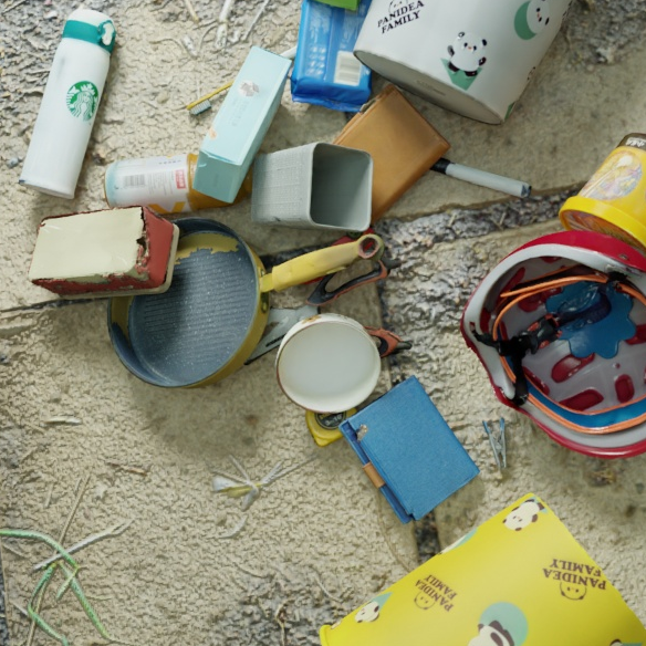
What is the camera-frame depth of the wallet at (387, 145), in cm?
116.5
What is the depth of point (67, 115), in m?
1.187
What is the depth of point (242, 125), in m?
1.114
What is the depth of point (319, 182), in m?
1.082
